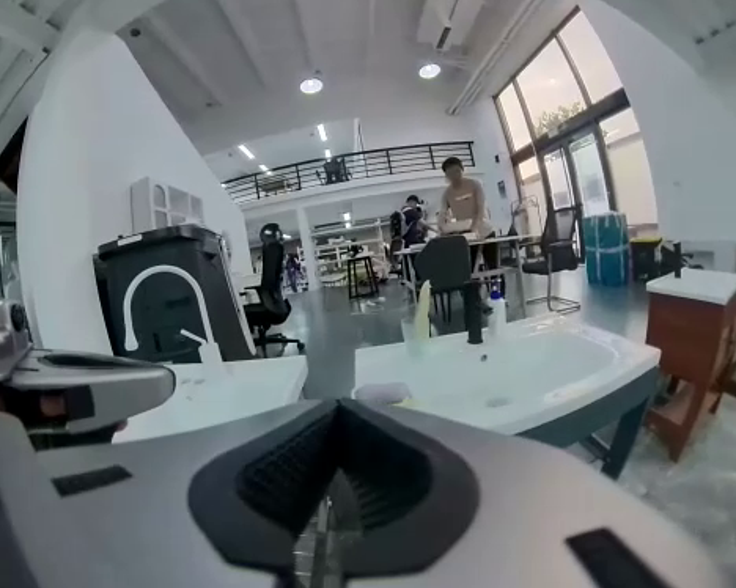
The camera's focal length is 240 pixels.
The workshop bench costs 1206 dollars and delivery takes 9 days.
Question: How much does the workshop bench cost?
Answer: 1206 dollars

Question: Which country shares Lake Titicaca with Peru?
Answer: Bolivia

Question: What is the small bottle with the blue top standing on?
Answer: The edge of a sink

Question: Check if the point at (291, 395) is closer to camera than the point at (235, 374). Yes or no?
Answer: Yes.

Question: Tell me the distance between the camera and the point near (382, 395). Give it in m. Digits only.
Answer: 0.43

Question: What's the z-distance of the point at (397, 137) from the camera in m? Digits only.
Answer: 5.13

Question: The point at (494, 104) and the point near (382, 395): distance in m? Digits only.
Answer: 6.83

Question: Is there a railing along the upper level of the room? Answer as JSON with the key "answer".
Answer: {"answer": "yes"}

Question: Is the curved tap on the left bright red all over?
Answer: No, the curved tap is white.

